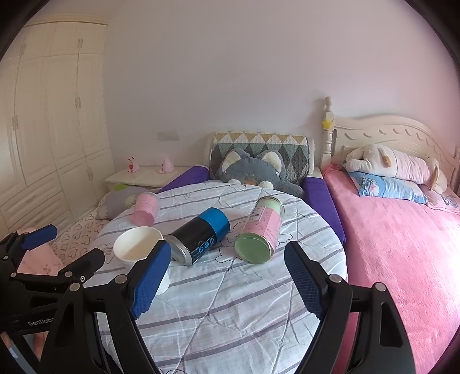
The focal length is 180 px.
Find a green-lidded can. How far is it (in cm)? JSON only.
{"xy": [256, 242], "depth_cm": 26.4}
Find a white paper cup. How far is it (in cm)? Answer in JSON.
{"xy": [133, 246], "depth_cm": 23.2}
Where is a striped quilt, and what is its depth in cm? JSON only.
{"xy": [229, 314], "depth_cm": 20.0}
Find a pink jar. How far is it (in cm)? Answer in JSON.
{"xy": [147, 203], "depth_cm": 38.8}
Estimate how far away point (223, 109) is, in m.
1.228
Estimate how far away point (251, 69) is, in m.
1.020
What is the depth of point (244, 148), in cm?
112.8
